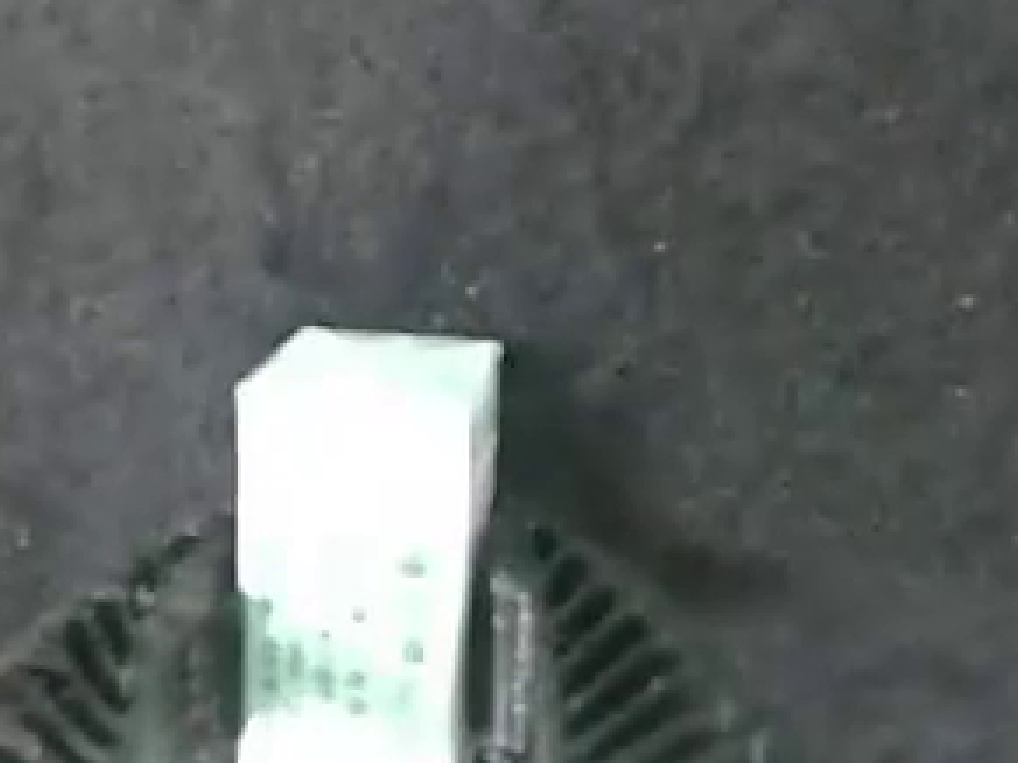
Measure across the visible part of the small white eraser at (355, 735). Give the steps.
Actual span ~ 1.8 cm
Edges: (241, 730), (465, 741)
Span in the image = sqrt((465 - 241)**2 + (741 - 730)**2) = 224 px
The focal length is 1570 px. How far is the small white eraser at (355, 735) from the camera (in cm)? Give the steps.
Depth = focal length * actual span / span in the image = 1570 * 1.8 / 224 = 12.6 cm
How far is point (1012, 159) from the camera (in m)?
0.116
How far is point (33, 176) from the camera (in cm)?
12.5
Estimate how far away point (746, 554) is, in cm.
12.7
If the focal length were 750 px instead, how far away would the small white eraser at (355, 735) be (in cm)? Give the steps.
Depth = focal length * actual span / span in the image = 750 * 1.8 / 224 = 6.0 cm
